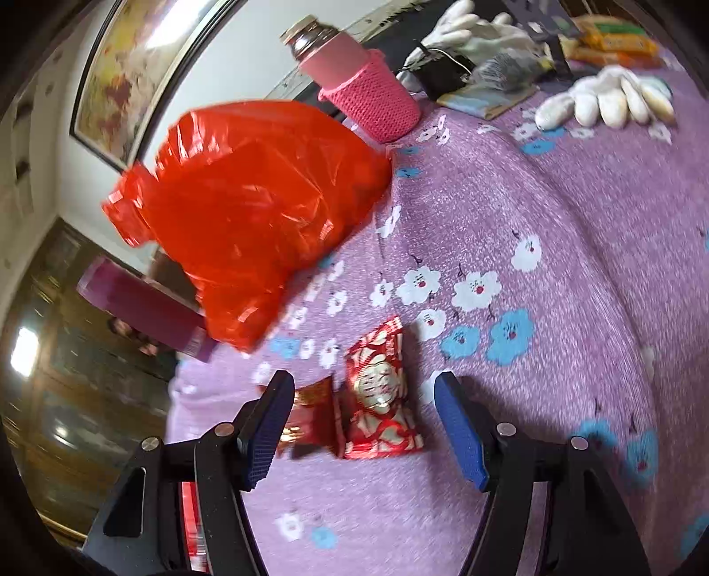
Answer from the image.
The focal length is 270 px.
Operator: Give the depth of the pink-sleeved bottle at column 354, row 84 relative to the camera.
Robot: It's about 20.7 cm away.
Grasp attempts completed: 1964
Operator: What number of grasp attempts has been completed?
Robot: A total of 1964 grasp attempts has been completed.
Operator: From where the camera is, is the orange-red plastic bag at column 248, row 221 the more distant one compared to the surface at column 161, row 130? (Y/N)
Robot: N
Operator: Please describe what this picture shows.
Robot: A two-fingered gripper is positioned around a small red patterned packet on a purple floral cloth, with a red plastic bag, a bottle in a pink sleeve and white gloves farther back.
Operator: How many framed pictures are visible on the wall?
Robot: One framed picture.
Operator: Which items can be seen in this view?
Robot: The view contains small red packets, a red plastic bag, a bottle in a pink sleeve, a purple cylindrical object, white gloves, a floral cloth, a framed picture and the gripper's fingers.
